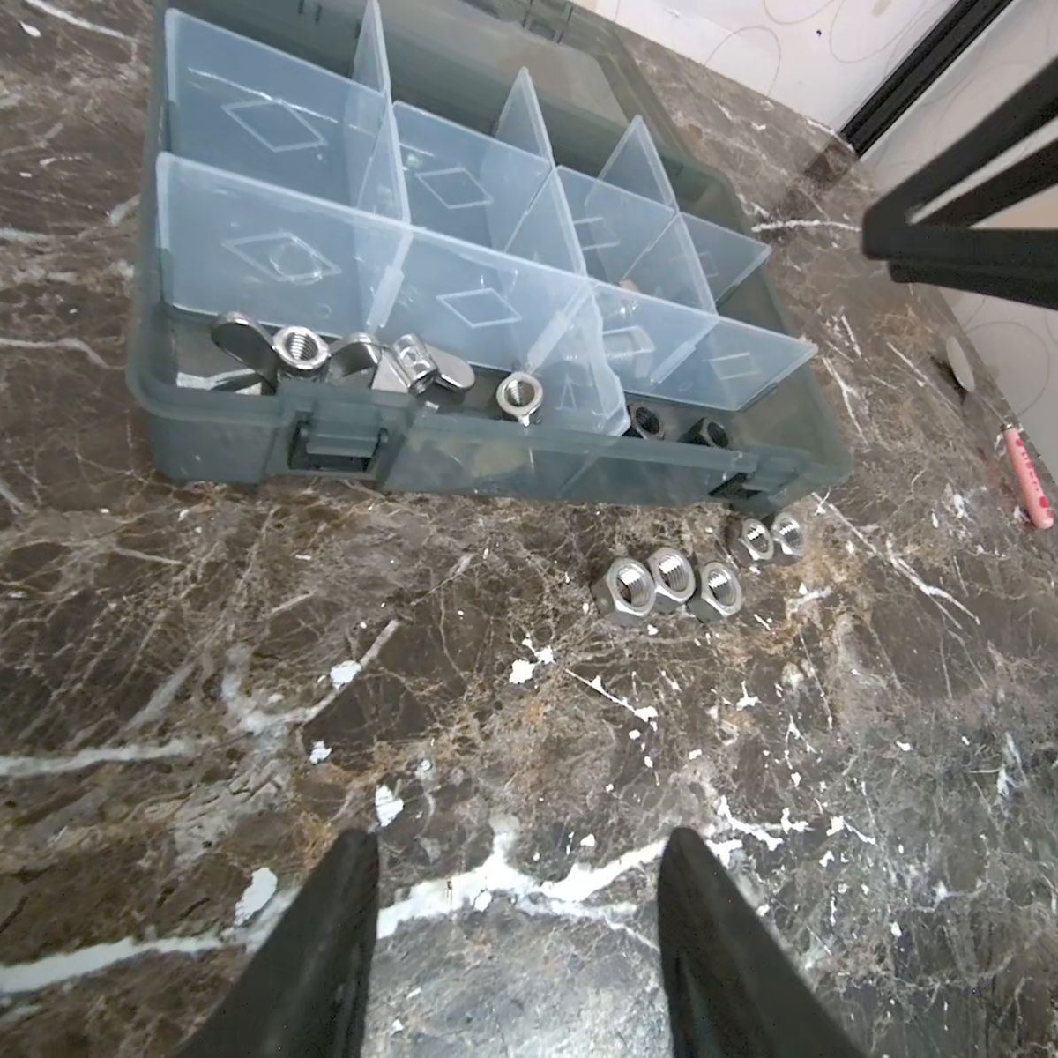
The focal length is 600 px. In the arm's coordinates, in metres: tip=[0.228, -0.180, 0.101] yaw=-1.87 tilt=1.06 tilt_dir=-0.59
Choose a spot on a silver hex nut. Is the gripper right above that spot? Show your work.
Silver hex nut: at (671, 574)
Spot straight below the gripper: (356, 882)
Error right in the image ≈ 0.124 m
Error up in the image ≈ 0.111 m
Image right, in the arm's axes = (cos(yaw), sin(yaw)) = (cos(-1.87), sin(-1.87)) = (-0.295, -0.956)
Image up, in the arm's axes = (-sin(yaw), cos(yaw)) = (0.956, -0.295)
Move = error right × image right + error up × image up = 0.124 × (-0.295, -0.956) + 0.111 × (0.956, -0.295) = (0.070, -0.151) m
Goal = tip + move = (0.228, -0.180) + (0.070, -0.151) = (0.298, -0.331) m
Distance to move = √(0.070² + (-0.151)²) = 0.166 m
Lined up (within 0.02 m)? 0.166 ≥ 0.02, so no
